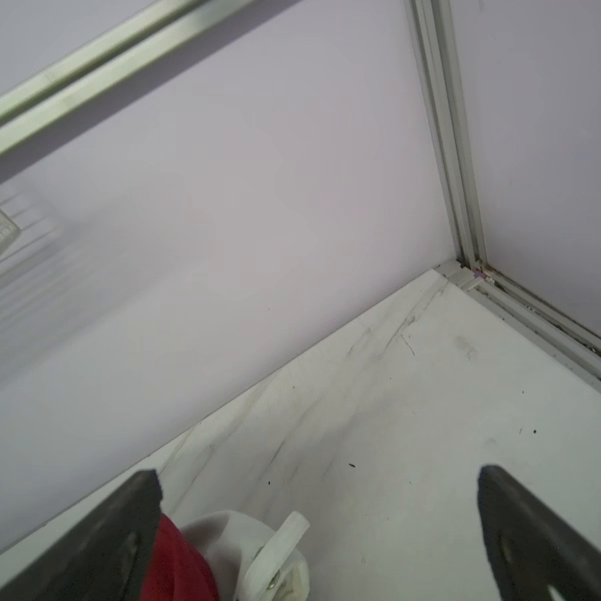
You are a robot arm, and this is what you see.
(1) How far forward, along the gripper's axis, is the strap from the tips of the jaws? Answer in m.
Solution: about 0.055 metres
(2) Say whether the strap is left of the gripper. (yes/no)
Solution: yes
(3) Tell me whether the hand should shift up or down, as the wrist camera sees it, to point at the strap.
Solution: down
